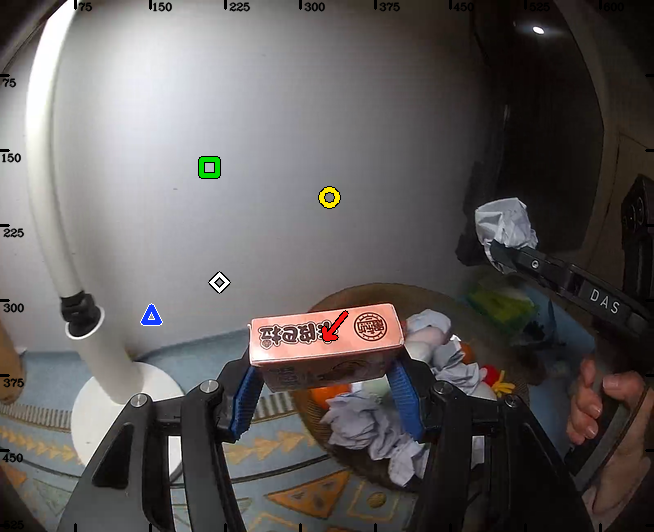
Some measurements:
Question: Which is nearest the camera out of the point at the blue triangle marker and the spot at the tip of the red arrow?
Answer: The spot at the tip of the red arrow

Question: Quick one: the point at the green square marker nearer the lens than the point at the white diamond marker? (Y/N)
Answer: Y

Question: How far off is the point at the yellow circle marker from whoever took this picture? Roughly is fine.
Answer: Around 203 millimetres

